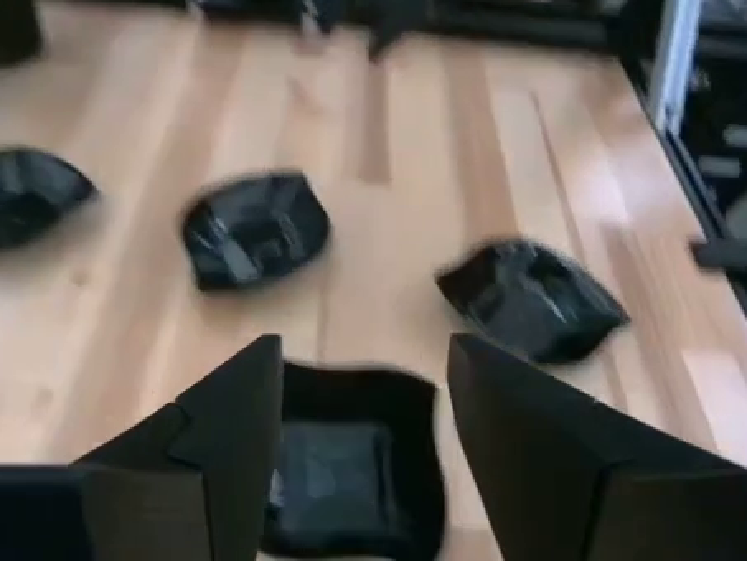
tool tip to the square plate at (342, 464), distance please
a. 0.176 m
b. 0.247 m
a

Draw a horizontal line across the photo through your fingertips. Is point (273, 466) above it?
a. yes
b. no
b

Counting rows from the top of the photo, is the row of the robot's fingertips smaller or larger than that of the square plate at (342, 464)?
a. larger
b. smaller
b

